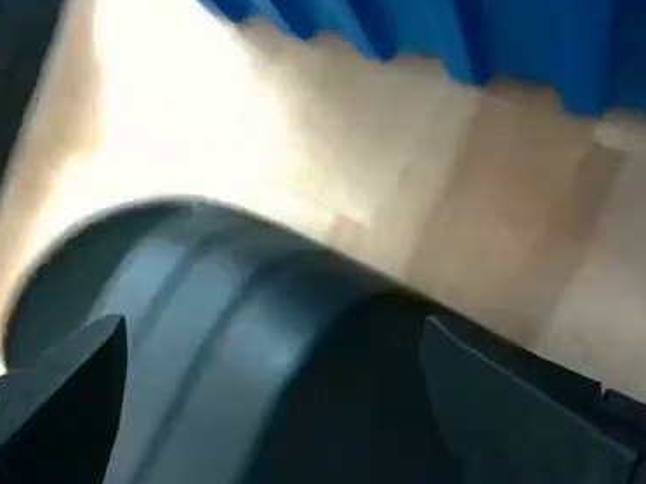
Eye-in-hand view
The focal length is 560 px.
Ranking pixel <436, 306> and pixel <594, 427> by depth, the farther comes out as pixel <436, 306>.
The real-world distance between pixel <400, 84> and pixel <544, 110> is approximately 4.3 centimetres.
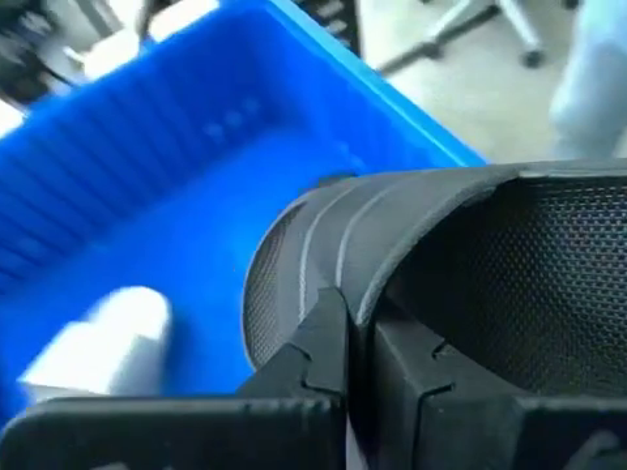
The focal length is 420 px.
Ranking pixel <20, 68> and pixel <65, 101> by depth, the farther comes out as pixel <20, 68>.
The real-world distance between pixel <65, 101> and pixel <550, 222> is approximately 48.6 centimetres.
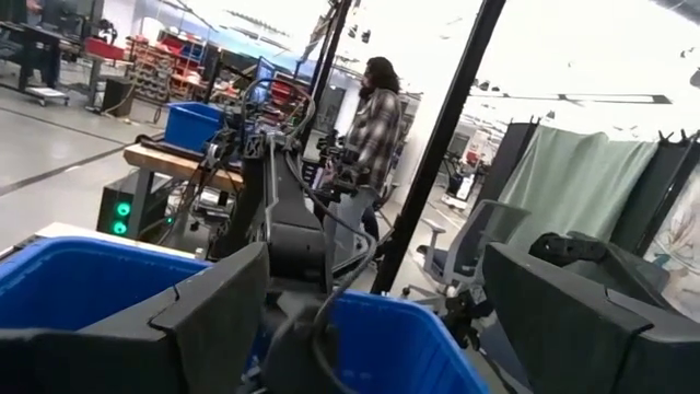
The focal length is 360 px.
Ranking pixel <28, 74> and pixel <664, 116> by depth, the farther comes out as pixel <28, 74>.
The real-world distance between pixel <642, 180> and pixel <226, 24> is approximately 511.5 centimetres.
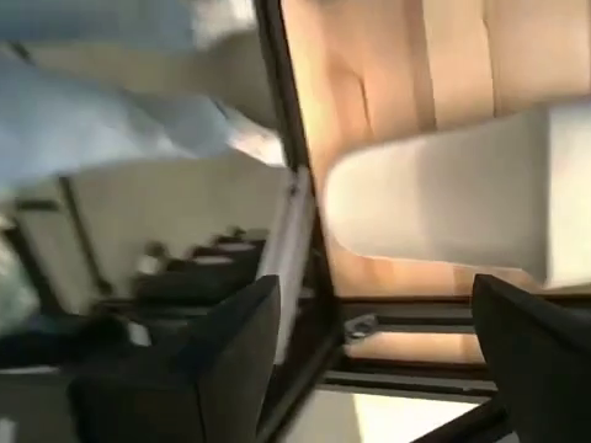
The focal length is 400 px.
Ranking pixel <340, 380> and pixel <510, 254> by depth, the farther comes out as pixel <340, 380>.
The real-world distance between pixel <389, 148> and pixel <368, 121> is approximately 2.5 centimetres.
